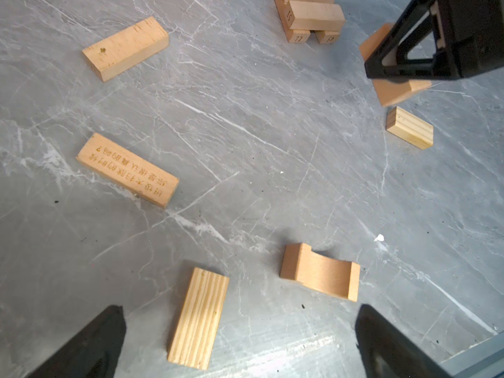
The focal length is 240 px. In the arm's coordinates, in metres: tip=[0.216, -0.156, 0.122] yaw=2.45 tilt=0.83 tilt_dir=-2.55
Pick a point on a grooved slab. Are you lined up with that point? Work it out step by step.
Grooved slab: at (197, 318)
Spot straight below the gripper: (200, 295)
Offset right in the image ~ -0.002 m
Offset up in the image ~ -0.015 m
Image right, in the arm's axes = (cos(yaw), sin(yaw)) = (cos(2.45), sin(2.45)) = (-0.770, 0.638)
Image up, in the arm's axes = (-sin(yaw), cos(yaw)) = (-0.638, -0.770)
Move = offset right * image right + offset up * image up = -0.002 * (-0.770, 0.638) + (-0.015) * (-0.638, -0.770) = (0.011, 0.010) m
Goal = tip + move = (0.216, -0.156) + (0.011, 0.010) = (0.227, -0.146) m
Distance to move = sqrt(0.011**2 + 0.010**2) = 0.015 m
Lined up (within 0.02 m)? 0.015 < 0.02, so yes
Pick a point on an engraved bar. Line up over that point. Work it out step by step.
Engraved bar: at (128, 170)
Spot straight below the gripper: (200, 295)
Offset right in the image ~ -0.062 m
Offset up in the image ~ 0.088 m
Image right, in the arm's axes = (cos(yaw), sin(yaw)) = (cos(2.45), sin(2.45)) = (-0.770, 0.638)
Image up, in the arm's axes = (-sin(yaw), cos(yaw)) = (-0.638, -0.770)
Move = offset right * image right + offset up * image up = -0.062 * (-0.770, 0.638) + 0.088 * (-0.638, -0.770) = (-0.008, -0.107) m
Goal = tip + move = (0.216, -0.156) + (-0.008, -0.107) = (0.208, -0.263) m
Distance to move = sqrt((-0.008)**2 + (-0.107)**2) = 0.107 m
Lined up already (within 0.02 m)? 0.107 >= 0.02, so no
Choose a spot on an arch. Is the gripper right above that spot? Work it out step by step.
Arch: at (319, 275)
Spot straight below the gripper: (200, 295)
Offset right in the image ~ 0.108 m
Offset up in the image ~ 0.011 m
Image right, in the arm's axes = (cos(yaw), sin(yaw)) = (cos(2.45), sin(2.45)) = (-0.770, 0.638)
Image up, in the arm's axes = (-sin(yaw), cos(yaw)) = (-0.638, -0.770)
Move = offset right * image right + offset up * image up = 0.108 * (-0.770, 0.638) + 0.011 * (-0.638, -0.770) = (-0.090, 0.060) m
Goal = tip + move = (0.216, -0.156) + (-0.090, 0.060) = (0.126, -0.096) m
Distance to move = sqrt((-0.090)**2 + 0.060**2) = 0.108 m
Lined up (within 0.02 m)? 0.108 >= 0.02, so no
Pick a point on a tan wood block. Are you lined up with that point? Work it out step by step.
Tan wood block: at (392, 89)
Spot straight below the gripper: (200, 295)
Offset right in the image ~ 0.152 m
Offset up in the image ~ 0.157 m
Image right, in the arm's axes = (cos(yaw), sin(yaw)) = (cos(2.45), sin(2.45)) = (-0.770, 0.638)
Image up, in the arm's axes = (-sin(yaw), cos(yaw)) = (-0.638, -0.770)
Move = offset right * image right + offset up * image up = 0.152 * (-0.770, 0.638) + 0.157 * (-0.638, -0.770) = (-0.217, -0.024) m
Goal = tip + move = (0.216, -0.156) + (-0.217, -0.024) = (-0.001, -0.180) m
Distance to move = sqrt((-0.217)**2 + (-0.024)**2) = 0.218 m
Lined up (within 0.02 m)? 0.218 >= 0.02, so no
